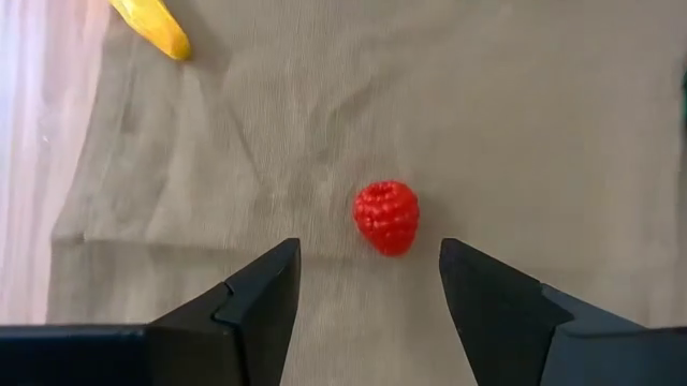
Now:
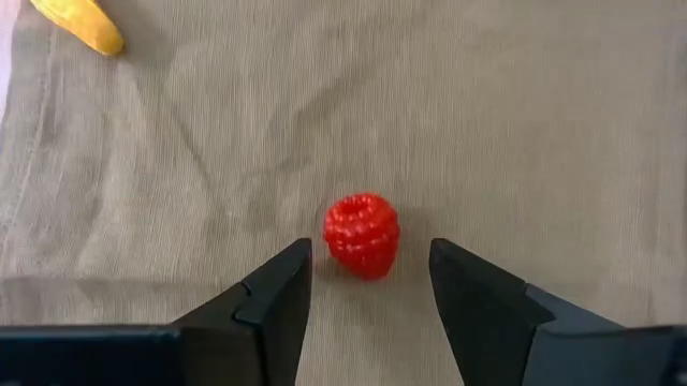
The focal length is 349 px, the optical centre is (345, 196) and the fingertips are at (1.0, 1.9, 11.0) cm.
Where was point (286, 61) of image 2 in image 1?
[324, 66]
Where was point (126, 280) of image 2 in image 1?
[186, 245]
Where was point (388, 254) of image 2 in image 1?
[409, 232]
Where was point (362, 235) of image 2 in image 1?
[387, 214]
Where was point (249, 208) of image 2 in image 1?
[289, 190]
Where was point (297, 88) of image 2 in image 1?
[334, 89]
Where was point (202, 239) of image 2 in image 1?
[249, 215]
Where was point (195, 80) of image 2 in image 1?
[248, 81]
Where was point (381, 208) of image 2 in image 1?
[404, 192]
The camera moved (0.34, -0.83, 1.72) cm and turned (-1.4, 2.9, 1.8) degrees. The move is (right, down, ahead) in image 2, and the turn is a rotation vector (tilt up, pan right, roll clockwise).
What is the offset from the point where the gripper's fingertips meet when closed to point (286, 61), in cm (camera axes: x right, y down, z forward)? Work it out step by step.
Same point in image 1: (324, 66)
Lens distortion: small
Corrected for the turn = (324, 66) rotated by (1.4, -2.9, -1.8) degrees = (302, 57)
Parallax in x = 302 − 286 = 16 px
Pixels from centre = 302 − 345 = -43 px
Depth = (focal length × move right − pixels from centre × move ahead) ÷ parallax = (349 × 0.34 − (-43) × 1.72) ÷ 16 = (118.66 − (-73.96)) ÷ 16 = 192.62 ÷ 16 = 12.0 cm
Right of the camera = (x − centre x) × depth ÷ focal length = (286 − 345) × 12.0 ÷ 349 = -2.0 cm
Down from the camera = (y − centre y) × depth ÷ focal length = (61 − 196) × 12.0 ÷ 349 = -4.6 cm
Offset = (right, down, depth) − fingertips = (-2.0, -4.6, 12.0) − (1.0, 1.9, 11.0) = (-3.0, -6.5, 1.0) cm
Would the fingertips close on that exact spot? no
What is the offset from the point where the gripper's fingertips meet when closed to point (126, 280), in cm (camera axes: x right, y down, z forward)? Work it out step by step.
Same point in image 1: (186, 245)
Lens distortion: small
Corrected for the turn = (186, 245) rotated by (1.4, -2.9, -1.8) degrees = (166, 243)
Parallax in x = 166 − 126 = 40 px
Pixels from centre = 166 − 345 = -179 px
Depth = (focal length × move right − pixels from centre × move ahead) ÷ parallax = (349 × 0.34 − (-179) × 1.72) ÷ 40 = (118.66 − (-307.88)) ÷ 40 = 426.54 ÷ 40 = 10.7 cm
Right of the camera = (x − centre x) × depth ÷ focal length = (126 − 345) × 10.7 ÷ 349 = -6.7 cm
Down from the camera = (y − centre y) × depth ÷ focal length = (280 − 196) × 10.7 ÷ 349 = 2.6 cm
Offset = (right, down, depth) − fingertips = (-6.7, 2.6, 10.7) − (1.0, 1.9, 11.0) = (-7.7, 0.7, -0.3) cm
Would the fingertips close on that exact spot? no
